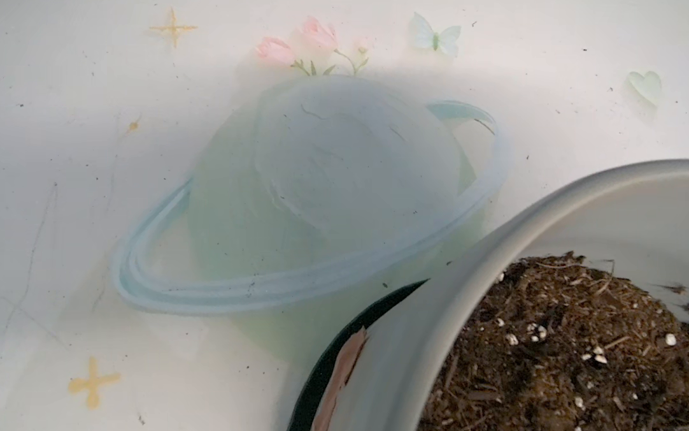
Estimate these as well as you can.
**Camera distance of the spot at pixel (x=173, y=373) (cm)? Digits only.**
23.2

**Which object, the spot at pixel (x=553, y=221) or the spot at pixel (x=174, y=161), has more distance to the camera?**
spot at pixel (x=174, y=161)

**How far away does the spot at pixel (x=383, y=136) sit from the point where this was shot (cm)? Digits only.**
30.5

**Give me the range from the camera to the spot at pixel (x=310, y=146). Use cm. Digits only.**
29.2

**What's the depth to the spot at pixel (x=284, y=204) (cm)? Digits only.**
27.5

**Depth of the spot at pixel (x=328, y=189) from the viewer (cm)? Digits only.**
28.4

